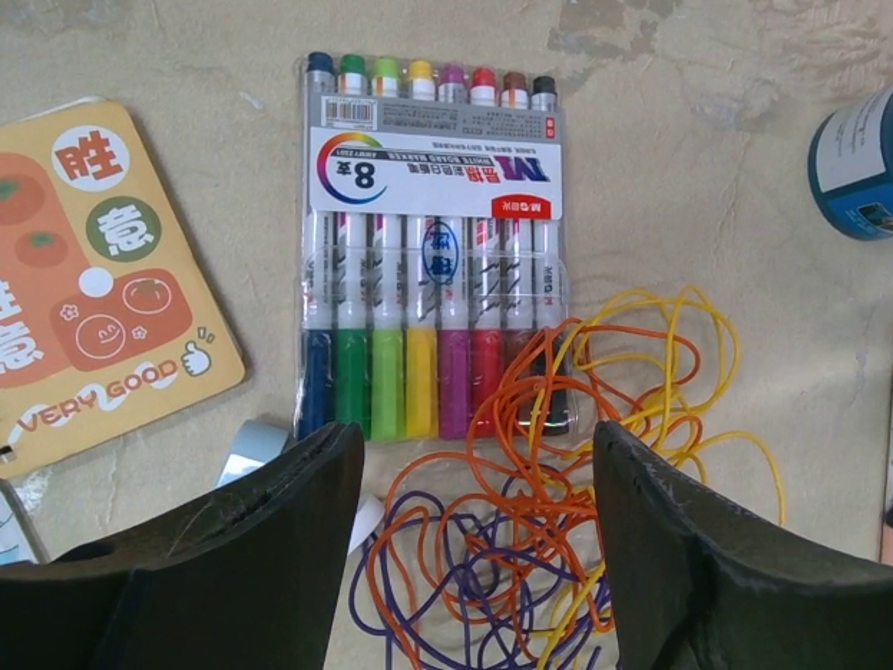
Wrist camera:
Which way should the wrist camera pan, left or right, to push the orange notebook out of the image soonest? right
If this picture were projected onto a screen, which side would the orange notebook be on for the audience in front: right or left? left
